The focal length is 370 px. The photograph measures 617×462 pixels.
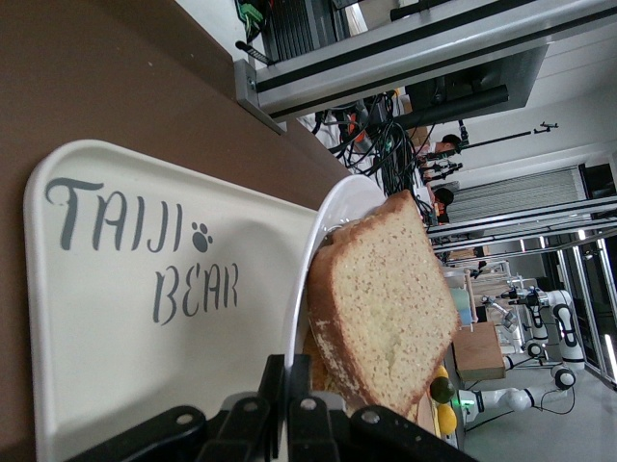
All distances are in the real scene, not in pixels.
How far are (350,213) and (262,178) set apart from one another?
14.1 cm

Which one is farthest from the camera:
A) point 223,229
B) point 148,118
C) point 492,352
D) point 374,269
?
point 492,352

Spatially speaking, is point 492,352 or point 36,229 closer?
point 36,229

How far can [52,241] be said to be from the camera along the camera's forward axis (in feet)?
0.498

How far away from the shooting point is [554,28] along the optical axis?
0.892ft

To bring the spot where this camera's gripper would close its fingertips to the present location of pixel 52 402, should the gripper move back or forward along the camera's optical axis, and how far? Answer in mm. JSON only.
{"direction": "back", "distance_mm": 26}

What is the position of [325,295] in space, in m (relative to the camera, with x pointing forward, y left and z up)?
(0.176, -0.007, -0.028)

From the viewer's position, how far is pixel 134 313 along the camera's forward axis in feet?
0.599

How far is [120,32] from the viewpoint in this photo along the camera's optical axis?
8.32 inches

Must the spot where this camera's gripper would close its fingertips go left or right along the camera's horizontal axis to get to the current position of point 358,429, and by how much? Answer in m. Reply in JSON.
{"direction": "right", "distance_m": 0.024}

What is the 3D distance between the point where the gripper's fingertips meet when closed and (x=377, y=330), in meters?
0.053

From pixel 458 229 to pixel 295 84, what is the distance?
1.183 metres

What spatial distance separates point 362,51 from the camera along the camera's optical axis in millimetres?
315

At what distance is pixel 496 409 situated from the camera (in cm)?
245.0

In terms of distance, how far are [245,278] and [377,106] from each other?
64.7 cm

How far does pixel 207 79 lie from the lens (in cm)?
28.8

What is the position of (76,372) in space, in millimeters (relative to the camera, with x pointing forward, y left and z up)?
(150, 95, -56)

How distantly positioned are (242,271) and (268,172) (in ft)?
0.395

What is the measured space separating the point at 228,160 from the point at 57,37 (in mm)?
139

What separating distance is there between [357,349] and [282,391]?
0.168ft

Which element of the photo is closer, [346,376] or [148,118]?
[346,376]

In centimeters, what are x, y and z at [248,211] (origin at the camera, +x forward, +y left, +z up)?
(30.3, 5.1, 1.9)

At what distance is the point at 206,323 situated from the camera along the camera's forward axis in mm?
230

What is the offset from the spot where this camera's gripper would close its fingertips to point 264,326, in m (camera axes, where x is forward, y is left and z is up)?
(0.130, 0.027, -0.010)

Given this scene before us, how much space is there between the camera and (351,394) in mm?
179

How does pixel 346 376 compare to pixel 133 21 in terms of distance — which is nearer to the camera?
pixel 346 376

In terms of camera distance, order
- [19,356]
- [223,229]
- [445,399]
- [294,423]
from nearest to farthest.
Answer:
[294,423] < [19,356] < [223,229] < [445,399]
